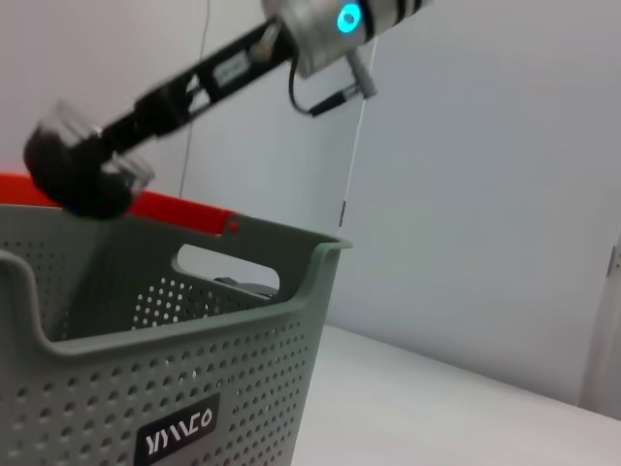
the surface at (x=582, y=83) behind the surface at (x=76, y=254) (depth) = 0.28 m.
depth at the surface at (x=475, y=408) = 0.71 m.
the surface at (x=64, y=218) depth estimate = 0.50 m.
the surface at (x=582, y=83)–the surface at (x=76, y=254) distance = 0.67 m.
the surface at (x=507, y=180) range from camera = 0.85 m.
camera-nearest of the surface at (x=302, y=129) and the surface at (x=48, y=367) = The surface at (x=48, y=367).
